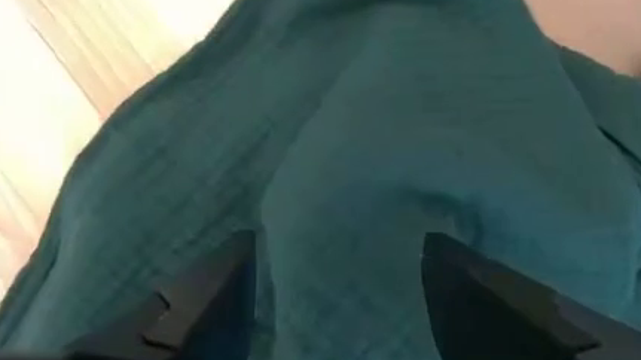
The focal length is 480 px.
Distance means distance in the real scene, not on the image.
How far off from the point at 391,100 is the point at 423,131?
1.5 cm

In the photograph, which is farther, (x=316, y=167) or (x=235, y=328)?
(x=316, y=167)

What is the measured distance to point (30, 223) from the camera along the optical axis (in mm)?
203

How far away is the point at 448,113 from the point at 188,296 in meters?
0.116

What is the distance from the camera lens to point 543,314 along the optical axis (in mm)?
68

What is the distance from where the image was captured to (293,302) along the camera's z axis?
5.75 inches

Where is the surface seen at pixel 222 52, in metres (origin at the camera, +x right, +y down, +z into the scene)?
(-0.040, -0.051, 0.192)

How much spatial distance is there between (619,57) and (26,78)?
277mm

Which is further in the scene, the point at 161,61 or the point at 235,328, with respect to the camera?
the point at 161,61

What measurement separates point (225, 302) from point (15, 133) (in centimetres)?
18.0

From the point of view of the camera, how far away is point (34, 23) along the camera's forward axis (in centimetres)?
20.5

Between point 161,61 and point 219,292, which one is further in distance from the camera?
point 161,61

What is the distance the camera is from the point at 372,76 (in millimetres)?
164

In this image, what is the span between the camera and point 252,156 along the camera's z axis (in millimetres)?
174

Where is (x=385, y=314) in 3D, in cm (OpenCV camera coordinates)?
(1.9, 3.9, 14.1)

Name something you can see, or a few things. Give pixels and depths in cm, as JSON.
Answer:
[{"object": "green cloth", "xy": [345, 201], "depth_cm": 14.8}]

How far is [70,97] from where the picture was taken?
20.6 centimetres

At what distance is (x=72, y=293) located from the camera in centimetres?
17.0
